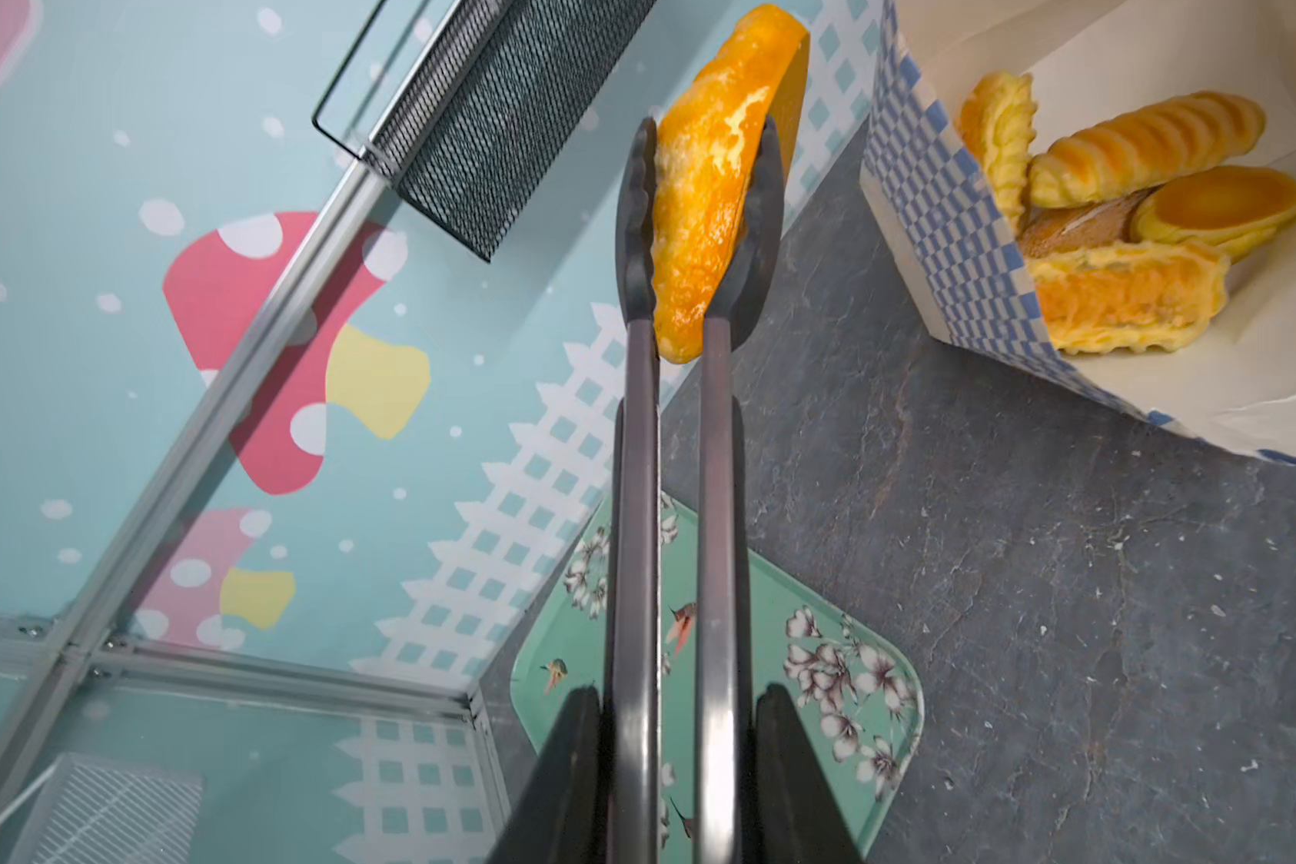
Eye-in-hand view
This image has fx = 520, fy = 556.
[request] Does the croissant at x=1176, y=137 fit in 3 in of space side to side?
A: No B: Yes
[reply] B: Yes
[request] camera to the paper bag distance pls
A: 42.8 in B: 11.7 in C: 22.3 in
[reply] B: 11.7 in
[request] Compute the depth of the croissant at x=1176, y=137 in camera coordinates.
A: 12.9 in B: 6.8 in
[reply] A: 12.9 in
